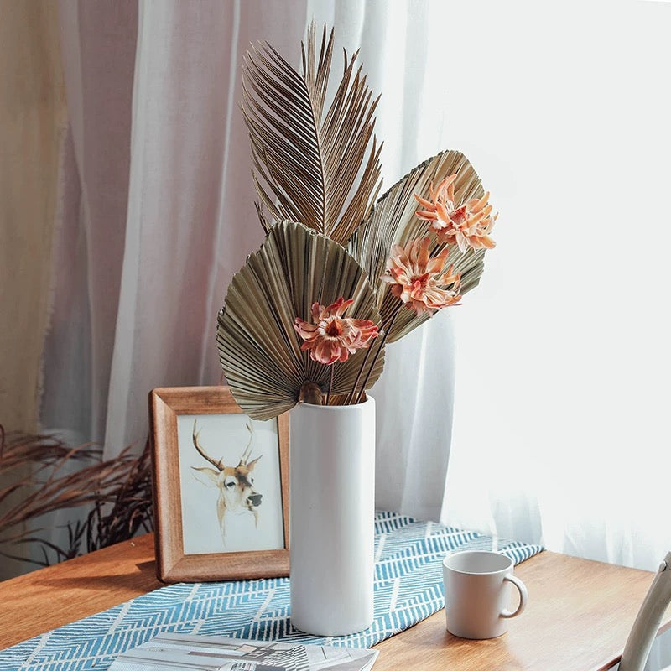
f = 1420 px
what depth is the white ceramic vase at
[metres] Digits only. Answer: 1.61
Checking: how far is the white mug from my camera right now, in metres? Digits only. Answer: 1.60
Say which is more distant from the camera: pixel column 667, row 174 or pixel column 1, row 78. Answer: pixel column 1, row 78
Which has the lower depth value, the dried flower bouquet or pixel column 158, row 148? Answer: dried flower bouquet
